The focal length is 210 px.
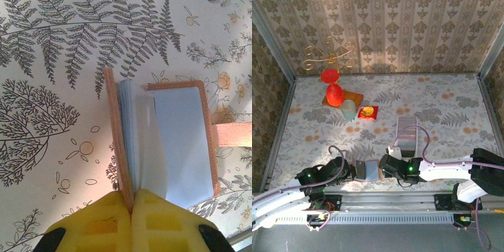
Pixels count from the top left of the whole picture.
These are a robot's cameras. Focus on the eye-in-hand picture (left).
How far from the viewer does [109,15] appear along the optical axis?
0.149m

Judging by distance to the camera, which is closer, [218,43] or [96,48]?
[96,48]

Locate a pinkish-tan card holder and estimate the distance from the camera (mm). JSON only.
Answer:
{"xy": [117, 147], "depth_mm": 89}

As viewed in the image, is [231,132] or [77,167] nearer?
[77,167]

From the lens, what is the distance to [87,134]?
0.456 ft

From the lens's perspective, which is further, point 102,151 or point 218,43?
point 218,43

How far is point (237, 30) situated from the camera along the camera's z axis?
215 mm

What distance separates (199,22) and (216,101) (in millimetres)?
74

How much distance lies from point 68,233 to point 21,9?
126 mm

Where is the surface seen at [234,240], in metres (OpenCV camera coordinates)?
(0.106, 0.112, 0.202)

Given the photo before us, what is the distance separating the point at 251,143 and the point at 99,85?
0.131m

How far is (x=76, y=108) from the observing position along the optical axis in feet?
0.447

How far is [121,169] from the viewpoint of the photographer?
0.283ft

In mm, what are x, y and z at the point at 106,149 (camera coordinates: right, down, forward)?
(-13, 16, 145)

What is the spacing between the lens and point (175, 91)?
16.7 cm

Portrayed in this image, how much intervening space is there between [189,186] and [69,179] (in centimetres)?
9.4

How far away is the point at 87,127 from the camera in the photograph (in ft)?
0.456

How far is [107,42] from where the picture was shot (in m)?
0.148
